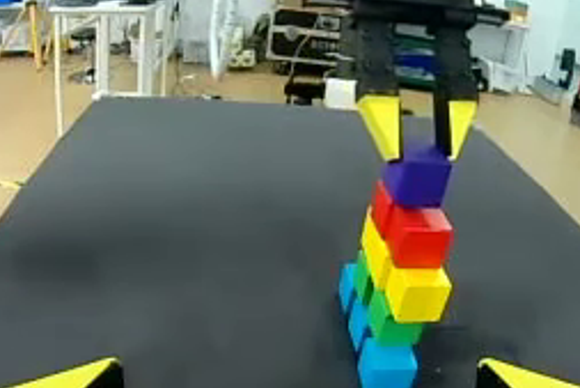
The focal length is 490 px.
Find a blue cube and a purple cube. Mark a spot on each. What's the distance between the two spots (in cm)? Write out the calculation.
Blue cube: at (386, 368), depth ≈ 29.6 cm
Purple cube: at (418, 180), depth ≈ 27.8 cm
Gap across the image ≈ 12.0 cm
Depth gap = 29.6 - 27.8 = 1.8 cm
Total distance = √(gap across the image² + depth gap²) = √(12.0² + 1.8²) = 12.1 cm
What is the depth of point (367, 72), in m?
0.27
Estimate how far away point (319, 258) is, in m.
0.44
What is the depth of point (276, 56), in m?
3.78
